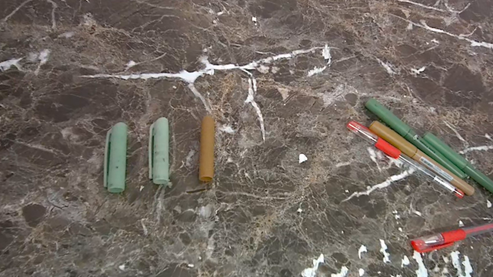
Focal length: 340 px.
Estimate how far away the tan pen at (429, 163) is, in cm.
38.1
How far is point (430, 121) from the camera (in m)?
0.422
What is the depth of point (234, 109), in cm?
35.4
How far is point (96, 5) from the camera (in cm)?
36.1
